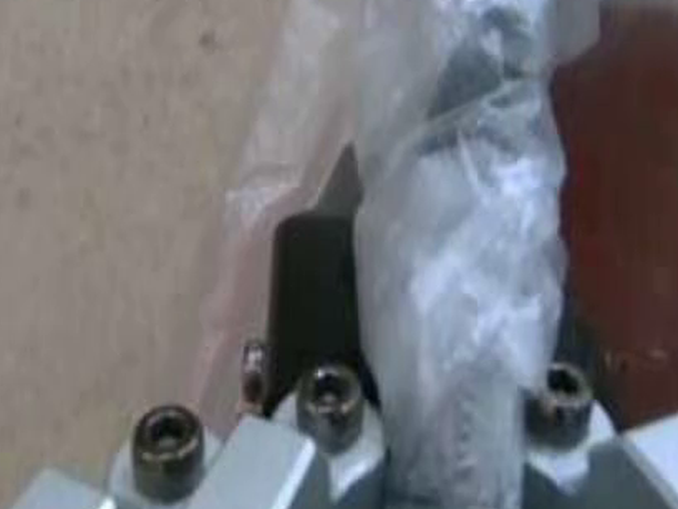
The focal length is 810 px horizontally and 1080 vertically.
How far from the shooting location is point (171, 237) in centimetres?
49.5

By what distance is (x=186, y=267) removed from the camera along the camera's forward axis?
0.49 metres

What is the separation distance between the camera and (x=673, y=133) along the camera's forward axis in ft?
0.69

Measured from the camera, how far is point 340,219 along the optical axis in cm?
12.0

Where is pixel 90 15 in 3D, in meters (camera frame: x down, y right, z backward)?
(-0.119, -0.164, -0.523)

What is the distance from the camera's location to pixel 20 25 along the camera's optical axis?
510 mm

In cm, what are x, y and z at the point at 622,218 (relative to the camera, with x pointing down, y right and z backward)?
(-0.8, 7.6, -21.9)

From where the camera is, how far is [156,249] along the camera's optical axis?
49.1 cm

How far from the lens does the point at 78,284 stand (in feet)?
1.56

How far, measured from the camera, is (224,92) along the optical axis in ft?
1.74

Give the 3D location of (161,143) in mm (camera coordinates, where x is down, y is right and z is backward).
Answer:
(-54, -113, -510)

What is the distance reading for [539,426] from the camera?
9.7cm
